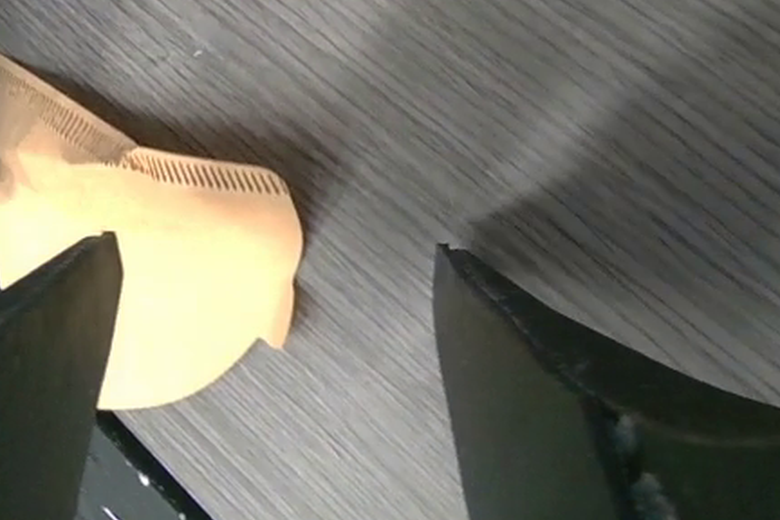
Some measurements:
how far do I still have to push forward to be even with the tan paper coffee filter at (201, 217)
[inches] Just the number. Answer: 0.9
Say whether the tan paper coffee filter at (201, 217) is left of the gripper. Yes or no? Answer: yes
